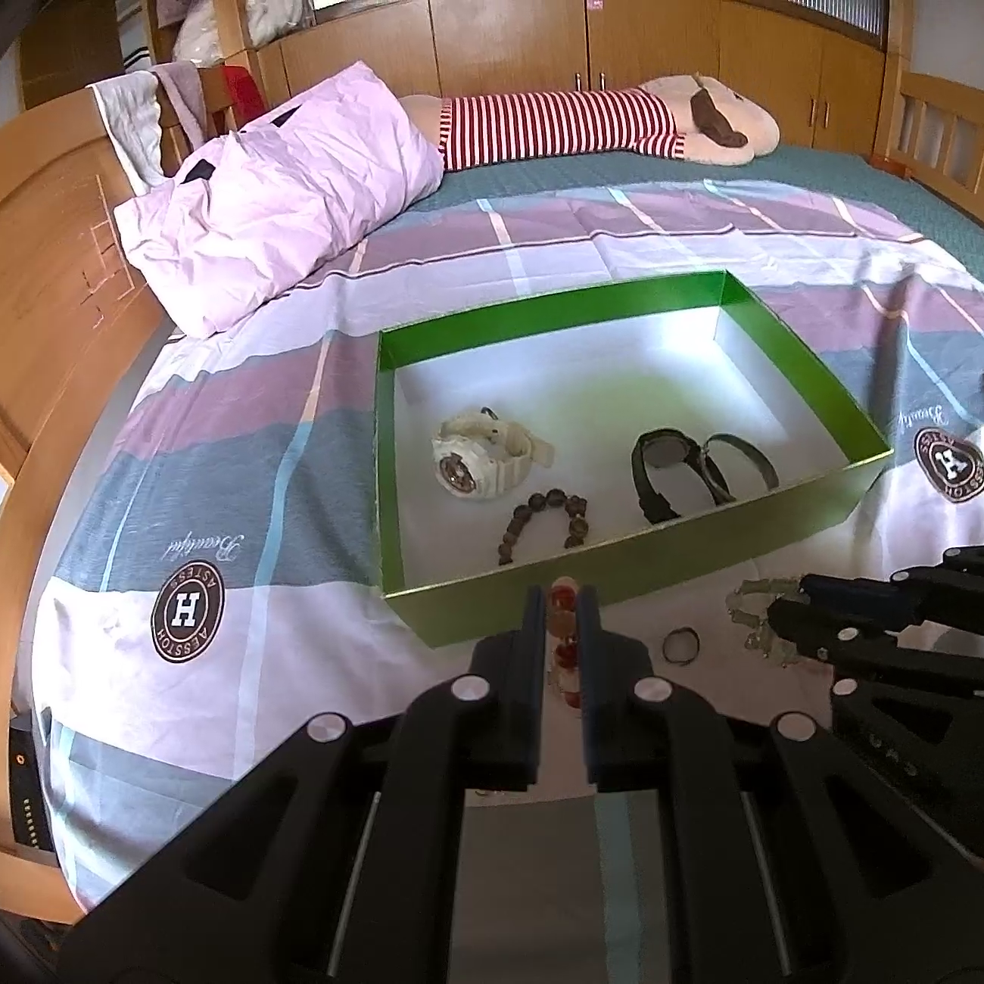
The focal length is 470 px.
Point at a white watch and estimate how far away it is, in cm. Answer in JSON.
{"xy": [482, 462], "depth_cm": 27.3}
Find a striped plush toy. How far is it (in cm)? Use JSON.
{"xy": [596, 129], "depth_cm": 79.7}
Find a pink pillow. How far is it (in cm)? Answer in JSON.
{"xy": [278, 197], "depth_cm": 46.0}
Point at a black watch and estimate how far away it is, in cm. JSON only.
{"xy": [664, 470], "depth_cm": 30.5}
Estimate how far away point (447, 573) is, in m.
0.265
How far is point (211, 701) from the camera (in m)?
0.212
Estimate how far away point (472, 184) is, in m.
0.735
